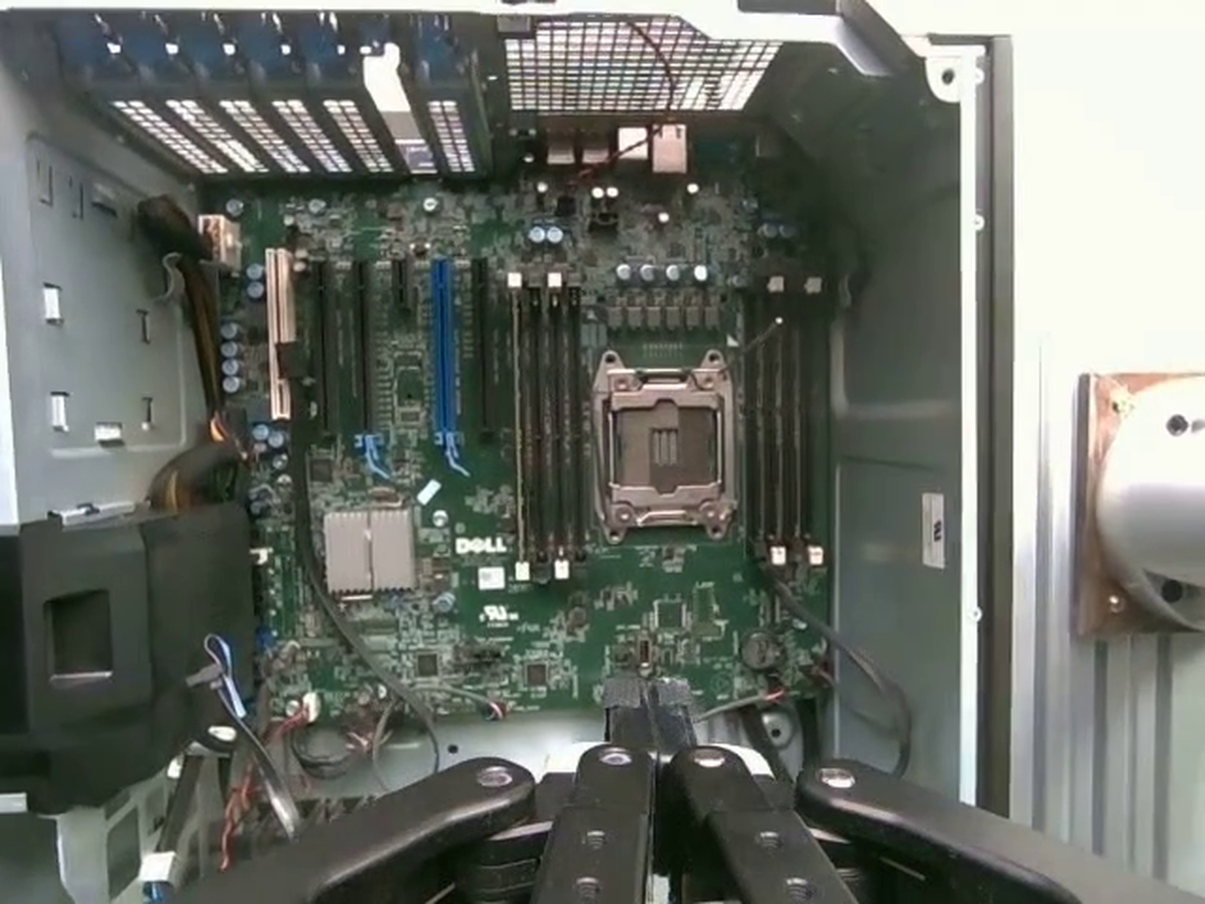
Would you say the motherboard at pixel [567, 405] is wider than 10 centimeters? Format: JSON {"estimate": true}
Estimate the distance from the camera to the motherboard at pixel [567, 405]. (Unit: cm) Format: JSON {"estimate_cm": 39.2}
